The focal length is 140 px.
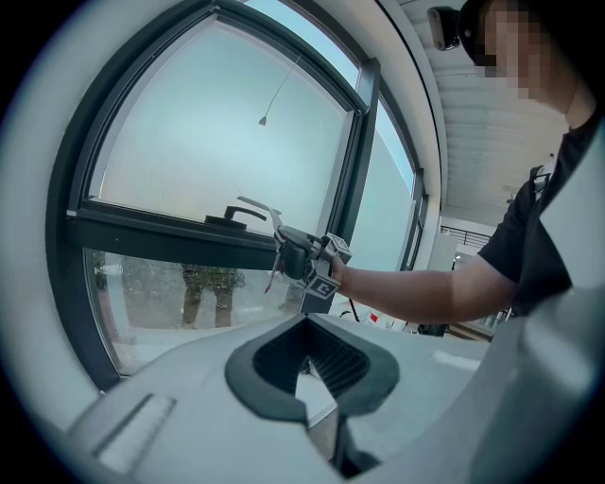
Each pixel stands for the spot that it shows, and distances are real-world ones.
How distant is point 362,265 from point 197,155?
1042 mm

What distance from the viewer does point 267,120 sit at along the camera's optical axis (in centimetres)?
37.4

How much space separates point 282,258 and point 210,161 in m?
0.329

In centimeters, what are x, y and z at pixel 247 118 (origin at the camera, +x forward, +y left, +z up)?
(33.4, 17.6, 37.9)

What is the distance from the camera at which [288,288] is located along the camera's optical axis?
65.2 centimetres

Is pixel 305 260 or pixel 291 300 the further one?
pixel 291 300

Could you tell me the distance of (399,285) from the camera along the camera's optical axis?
0.846 feet

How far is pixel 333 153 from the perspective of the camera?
58.1 cm

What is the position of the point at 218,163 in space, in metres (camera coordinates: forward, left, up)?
(0.328, 0.237, 0.221)

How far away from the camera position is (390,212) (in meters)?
1.165

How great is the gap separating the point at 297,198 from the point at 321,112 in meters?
0.413

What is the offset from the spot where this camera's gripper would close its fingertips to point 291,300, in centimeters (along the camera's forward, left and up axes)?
(57.4, 7.4, -23.5)

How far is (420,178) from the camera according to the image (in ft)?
5.503

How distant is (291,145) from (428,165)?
2.215 meters

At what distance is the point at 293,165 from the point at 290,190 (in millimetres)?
92

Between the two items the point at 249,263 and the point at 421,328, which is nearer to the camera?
the point at 249,263

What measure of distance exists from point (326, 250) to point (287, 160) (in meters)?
0.359

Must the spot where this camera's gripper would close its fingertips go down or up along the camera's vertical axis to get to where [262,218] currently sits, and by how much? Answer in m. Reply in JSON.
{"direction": "up", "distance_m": 0.131}

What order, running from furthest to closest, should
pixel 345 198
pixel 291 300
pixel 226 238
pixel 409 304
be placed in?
pixel 291 300
pixel 345 198
pixel 226 238
pixel 409 304

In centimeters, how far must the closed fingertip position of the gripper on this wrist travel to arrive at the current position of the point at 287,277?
20.5

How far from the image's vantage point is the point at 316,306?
0.653 metres

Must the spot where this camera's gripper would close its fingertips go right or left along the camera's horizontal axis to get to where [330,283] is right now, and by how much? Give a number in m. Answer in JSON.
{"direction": "right", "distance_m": 0.044}

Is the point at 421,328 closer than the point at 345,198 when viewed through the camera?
No

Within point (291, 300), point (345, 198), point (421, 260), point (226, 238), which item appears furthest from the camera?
point (421, 260)

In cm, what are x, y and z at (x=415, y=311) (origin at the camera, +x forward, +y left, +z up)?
(23.3, -22.8, -14.2)

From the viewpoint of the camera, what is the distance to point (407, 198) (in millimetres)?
1547

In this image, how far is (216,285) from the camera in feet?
1.421
